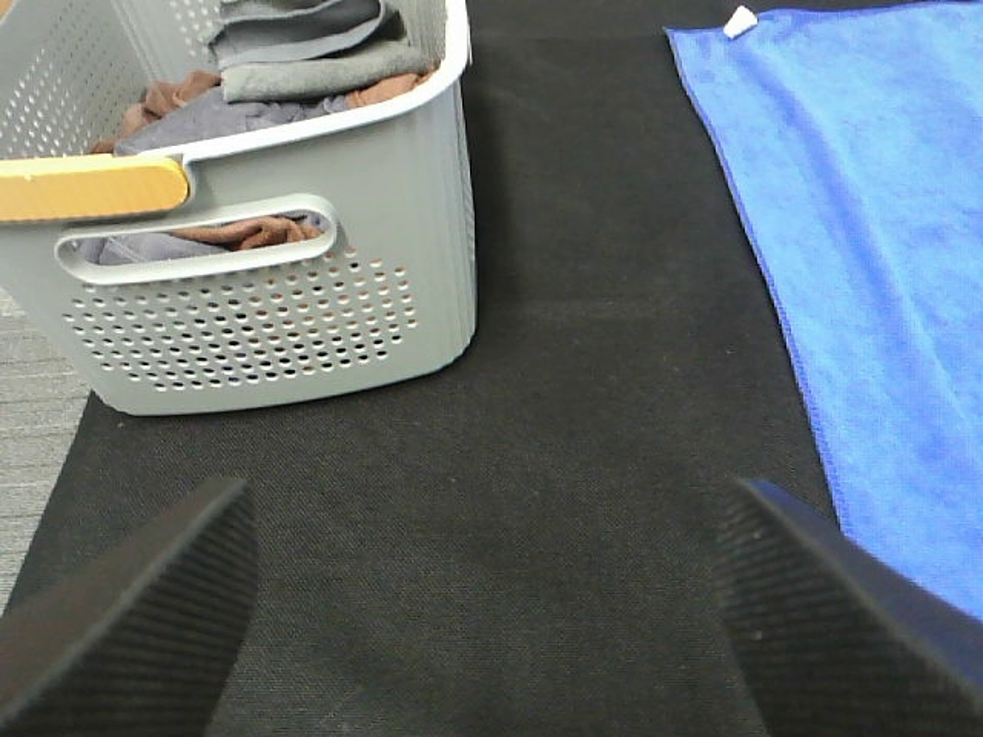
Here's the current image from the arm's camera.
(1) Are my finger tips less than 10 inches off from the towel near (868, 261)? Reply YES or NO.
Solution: NO.
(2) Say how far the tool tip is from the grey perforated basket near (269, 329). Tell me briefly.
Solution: Looks like 11.7 inches.
